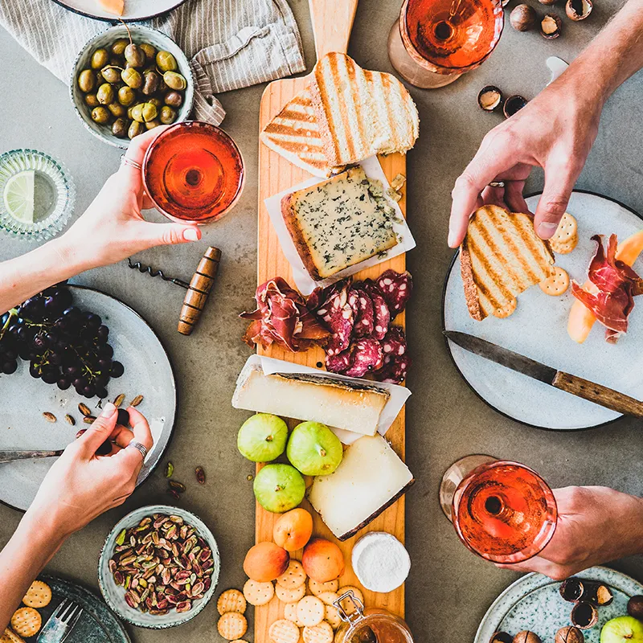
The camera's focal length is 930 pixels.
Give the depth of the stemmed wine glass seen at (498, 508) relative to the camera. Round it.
Approx. 83 cm.
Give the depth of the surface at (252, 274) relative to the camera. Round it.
Approx. 92 cm.
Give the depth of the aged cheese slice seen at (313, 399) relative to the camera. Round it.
Approx. 88 cm.
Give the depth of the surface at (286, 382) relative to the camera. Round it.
Approx. 88 cm.
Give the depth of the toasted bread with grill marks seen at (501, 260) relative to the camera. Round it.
Approx. 88 cm.
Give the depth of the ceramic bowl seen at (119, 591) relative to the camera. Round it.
Approx. 88 cm.
